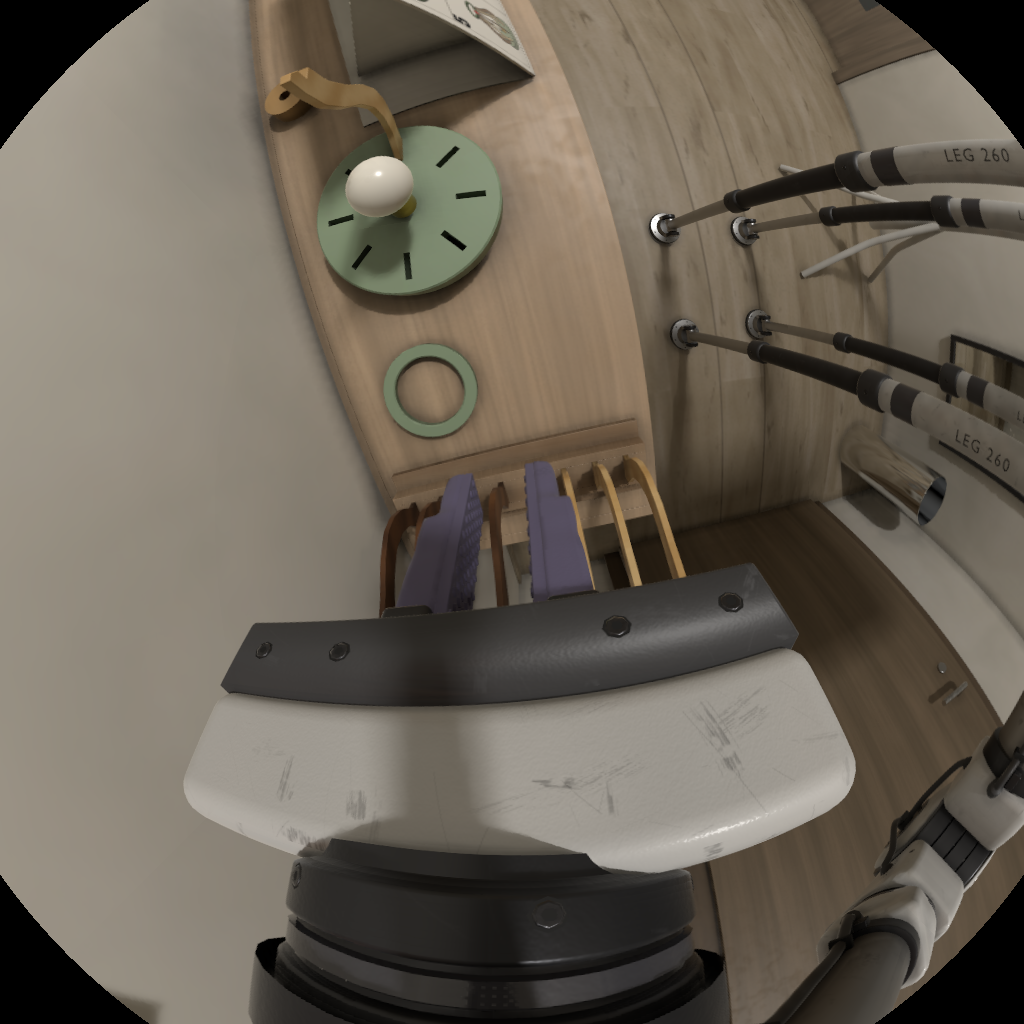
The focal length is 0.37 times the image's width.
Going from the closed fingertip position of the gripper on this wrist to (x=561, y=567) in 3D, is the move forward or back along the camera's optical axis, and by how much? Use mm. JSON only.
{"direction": "back", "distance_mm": 61}

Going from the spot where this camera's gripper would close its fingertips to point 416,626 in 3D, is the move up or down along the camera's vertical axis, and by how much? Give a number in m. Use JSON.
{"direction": "down", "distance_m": 0.030}

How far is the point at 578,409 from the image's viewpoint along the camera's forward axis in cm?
41.2

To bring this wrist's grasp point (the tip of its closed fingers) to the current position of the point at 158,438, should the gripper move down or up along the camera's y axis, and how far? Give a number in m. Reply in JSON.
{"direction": "up", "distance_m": 0.037}

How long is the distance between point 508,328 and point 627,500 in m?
0.257

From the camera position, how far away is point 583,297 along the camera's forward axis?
34.8 cm

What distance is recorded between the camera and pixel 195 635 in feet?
0.543

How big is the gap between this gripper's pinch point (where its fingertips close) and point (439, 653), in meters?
0.099

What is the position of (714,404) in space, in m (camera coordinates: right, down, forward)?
(0.673, -0.357, 1.099)

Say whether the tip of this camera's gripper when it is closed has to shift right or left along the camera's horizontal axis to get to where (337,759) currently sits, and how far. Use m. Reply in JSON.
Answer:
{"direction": "left", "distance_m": 0.022}

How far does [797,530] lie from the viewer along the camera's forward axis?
3.764ft

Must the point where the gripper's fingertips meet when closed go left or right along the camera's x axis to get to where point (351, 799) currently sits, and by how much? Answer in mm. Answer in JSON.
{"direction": "left", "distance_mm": 18}

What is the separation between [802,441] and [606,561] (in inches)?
36.36

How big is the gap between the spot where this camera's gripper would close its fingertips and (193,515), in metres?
0.206

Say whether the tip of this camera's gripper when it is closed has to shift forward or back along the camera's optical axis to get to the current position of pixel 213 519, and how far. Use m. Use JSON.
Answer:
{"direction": "forward", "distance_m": 0.050}

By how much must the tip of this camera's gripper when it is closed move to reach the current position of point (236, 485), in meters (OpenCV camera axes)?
(-0.201, -0.011, 0.077)

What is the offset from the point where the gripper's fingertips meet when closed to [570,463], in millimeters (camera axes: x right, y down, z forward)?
(68, -44, 260)

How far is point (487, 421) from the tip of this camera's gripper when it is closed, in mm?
286

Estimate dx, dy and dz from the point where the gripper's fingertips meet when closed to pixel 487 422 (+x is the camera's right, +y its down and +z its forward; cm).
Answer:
(-2.4, -9.3, 26.9)

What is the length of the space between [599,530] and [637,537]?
15.7 cm
